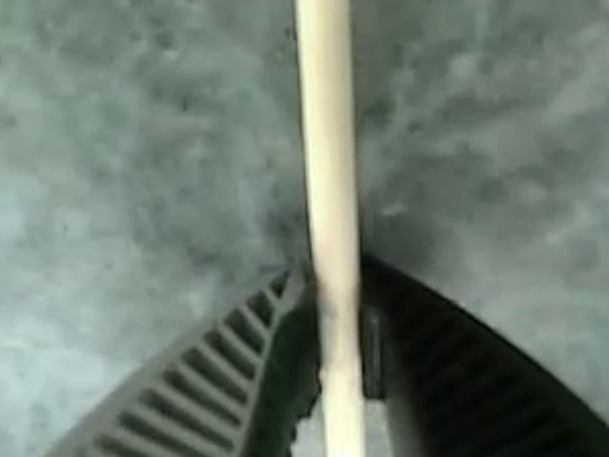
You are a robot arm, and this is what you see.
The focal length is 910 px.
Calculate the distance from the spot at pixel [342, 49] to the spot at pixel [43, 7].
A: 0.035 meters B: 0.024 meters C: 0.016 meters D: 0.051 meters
A
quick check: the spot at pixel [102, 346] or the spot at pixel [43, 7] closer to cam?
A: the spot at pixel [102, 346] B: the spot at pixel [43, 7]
B
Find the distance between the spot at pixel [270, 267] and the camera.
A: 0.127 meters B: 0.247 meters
A
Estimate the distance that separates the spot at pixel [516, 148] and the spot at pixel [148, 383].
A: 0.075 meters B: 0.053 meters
B
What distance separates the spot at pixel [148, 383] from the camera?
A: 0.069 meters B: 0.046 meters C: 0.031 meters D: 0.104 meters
D
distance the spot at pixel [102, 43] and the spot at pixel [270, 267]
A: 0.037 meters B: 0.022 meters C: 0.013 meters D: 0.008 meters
A
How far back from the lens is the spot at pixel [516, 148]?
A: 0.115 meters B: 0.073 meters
A
